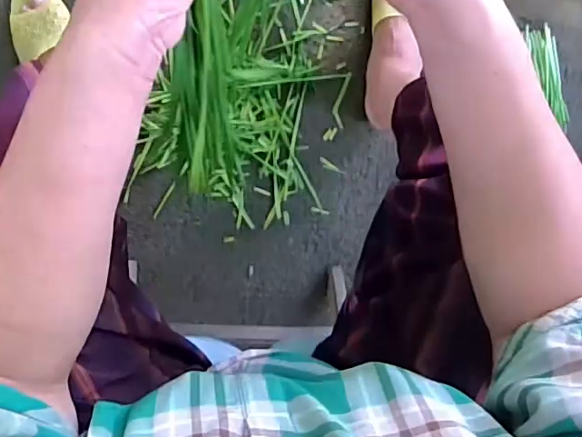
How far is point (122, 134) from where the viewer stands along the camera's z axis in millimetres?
264

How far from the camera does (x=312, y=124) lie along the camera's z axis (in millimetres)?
806

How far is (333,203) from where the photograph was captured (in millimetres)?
857

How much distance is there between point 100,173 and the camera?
263 millimetres

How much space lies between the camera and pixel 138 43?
0.233 meters

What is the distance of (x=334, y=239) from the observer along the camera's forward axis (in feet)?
2.889

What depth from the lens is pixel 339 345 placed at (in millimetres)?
488

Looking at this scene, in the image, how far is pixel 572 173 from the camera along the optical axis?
0.282m
